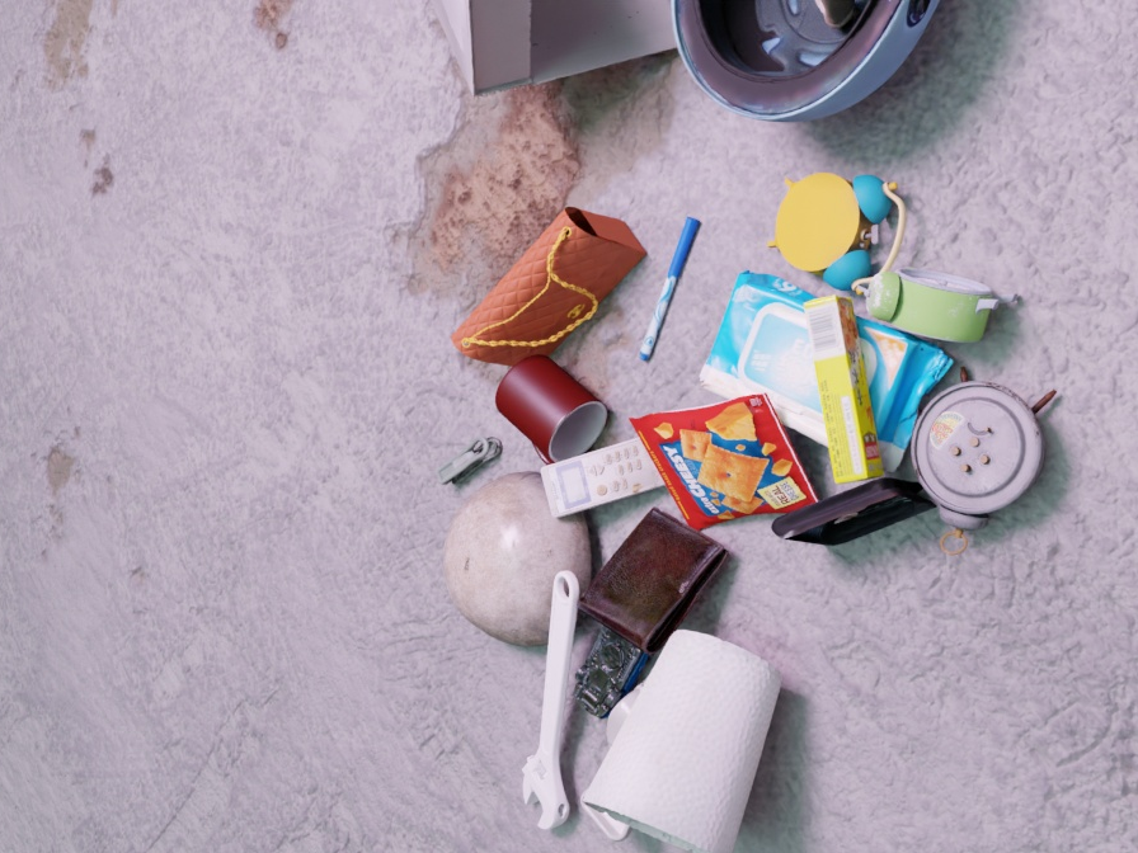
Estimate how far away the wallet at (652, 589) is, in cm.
106.2
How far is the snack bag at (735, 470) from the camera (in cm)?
102.4
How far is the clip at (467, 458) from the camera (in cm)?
121.1
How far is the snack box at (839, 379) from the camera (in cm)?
92.5
